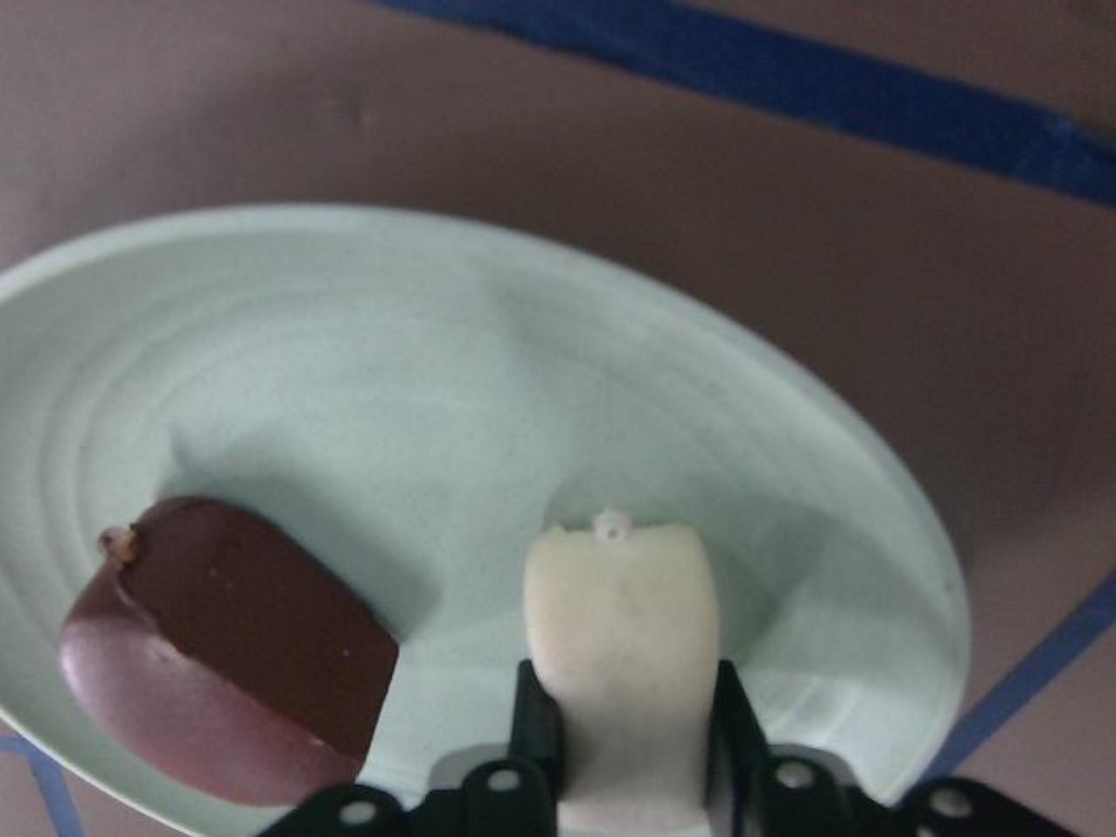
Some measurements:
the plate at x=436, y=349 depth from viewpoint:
13.3 cm
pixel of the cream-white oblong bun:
x=618, y=611
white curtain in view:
false
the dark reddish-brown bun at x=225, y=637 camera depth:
14.2 cm
